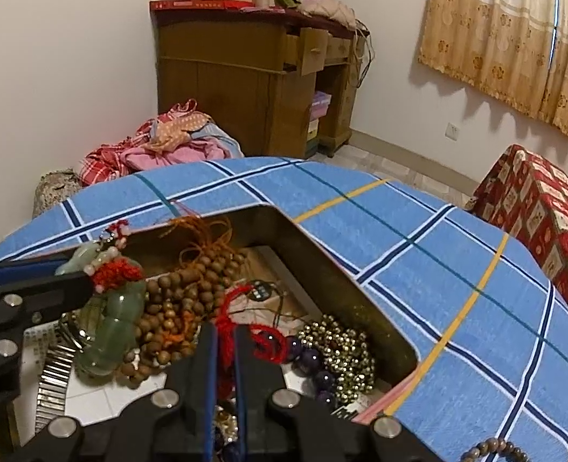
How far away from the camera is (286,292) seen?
0.22m

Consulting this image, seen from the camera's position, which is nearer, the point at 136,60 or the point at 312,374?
the point at 312,374

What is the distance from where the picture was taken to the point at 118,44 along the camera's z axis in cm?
97.2

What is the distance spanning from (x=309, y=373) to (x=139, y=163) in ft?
3.33

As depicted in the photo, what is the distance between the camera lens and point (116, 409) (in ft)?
0.43

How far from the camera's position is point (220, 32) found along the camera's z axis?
1007mm

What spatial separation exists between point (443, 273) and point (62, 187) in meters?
1.11

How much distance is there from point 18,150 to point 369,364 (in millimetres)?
1135

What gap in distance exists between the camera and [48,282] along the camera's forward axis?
0.10 m

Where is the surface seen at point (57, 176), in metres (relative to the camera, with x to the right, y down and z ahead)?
(-0.758, -0.199, 0.923)

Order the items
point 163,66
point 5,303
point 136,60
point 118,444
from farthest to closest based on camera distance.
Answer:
point 163,66 > point 136,60 > point 5,303 > point 118,444

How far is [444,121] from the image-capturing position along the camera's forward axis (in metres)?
1.84

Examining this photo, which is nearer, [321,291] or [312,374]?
[312,374]

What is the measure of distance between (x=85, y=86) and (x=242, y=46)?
569 millimetres

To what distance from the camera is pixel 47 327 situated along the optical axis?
0.15m

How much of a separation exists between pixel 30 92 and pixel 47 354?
103.1 cm

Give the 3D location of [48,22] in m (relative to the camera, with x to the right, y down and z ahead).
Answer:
(-0.684, -0.677, 0.680)

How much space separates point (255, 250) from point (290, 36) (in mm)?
949

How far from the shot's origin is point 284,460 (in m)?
0.07

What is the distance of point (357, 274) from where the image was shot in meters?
0.25

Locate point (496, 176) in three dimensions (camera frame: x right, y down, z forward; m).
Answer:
(0.860, -0.224, 1.112)

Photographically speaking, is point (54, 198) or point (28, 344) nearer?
point (28, 344)

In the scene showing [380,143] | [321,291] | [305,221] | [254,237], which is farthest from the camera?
[380,143]
